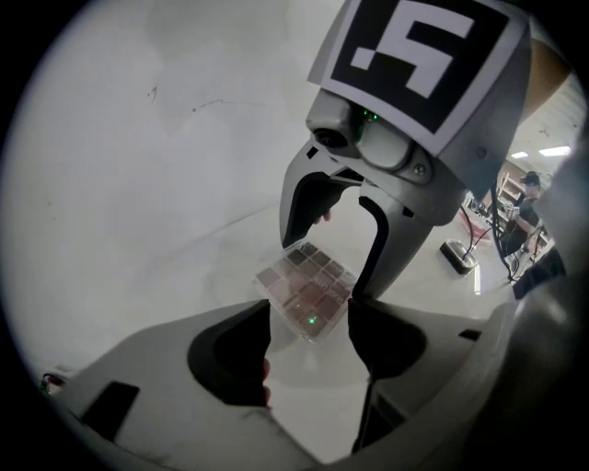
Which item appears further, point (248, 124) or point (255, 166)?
point (255, 166)

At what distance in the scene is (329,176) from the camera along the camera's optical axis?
11.0 centimetres

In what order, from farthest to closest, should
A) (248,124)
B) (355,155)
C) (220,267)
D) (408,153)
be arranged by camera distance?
(248,124) → (220,267) → (355,155) → (408,153)

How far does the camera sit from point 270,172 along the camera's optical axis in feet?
0.794

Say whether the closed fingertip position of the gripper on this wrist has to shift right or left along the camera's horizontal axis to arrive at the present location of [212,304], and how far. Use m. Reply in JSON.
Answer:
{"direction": "left", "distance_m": 0.094}

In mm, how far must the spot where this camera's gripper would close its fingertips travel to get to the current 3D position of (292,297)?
14

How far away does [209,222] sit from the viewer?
0.703ft

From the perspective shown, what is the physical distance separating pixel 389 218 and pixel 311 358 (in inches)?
4.85

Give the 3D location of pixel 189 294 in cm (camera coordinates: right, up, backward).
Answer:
(-11.7, -6.5, -11.7)

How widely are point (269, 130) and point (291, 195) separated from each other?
162 mm

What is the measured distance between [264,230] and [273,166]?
126 mm

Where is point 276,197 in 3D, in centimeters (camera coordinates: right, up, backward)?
(-4.8, 7.6, -27.8)

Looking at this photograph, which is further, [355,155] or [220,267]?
[220,267]

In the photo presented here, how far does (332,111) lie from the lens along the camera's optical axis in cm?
6.5

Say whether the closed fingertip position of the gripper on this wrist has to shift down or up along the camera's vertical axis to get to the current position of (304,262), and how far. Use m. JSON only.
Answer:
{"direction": "up", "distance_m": 0.024}

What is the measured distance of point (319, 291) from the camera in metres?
0.118

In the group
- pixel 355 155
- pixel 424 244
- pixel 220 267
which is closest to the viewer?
pixel 355 155

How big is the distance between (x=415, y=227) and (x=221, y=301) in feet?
0.576

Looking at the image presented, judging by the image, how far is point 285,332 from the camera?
10.3 cm

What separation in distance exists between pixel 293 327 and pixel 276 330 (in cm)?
1.5

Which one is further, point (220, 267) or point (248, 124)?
point (248, 124)

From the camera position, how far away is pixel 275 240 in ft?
0.629

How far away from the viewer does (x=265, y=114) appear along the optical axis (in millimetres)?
179

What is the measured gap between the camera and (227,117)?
0.497 feet

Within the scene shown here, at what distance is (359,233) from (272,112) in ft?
0.813

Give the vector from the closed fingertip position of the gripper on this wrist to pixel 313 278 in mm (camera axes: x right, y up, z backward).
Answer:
(5, 11, -18)

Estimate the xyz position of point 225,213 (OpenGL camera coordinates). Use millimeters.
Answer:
(-132, 35, -227)
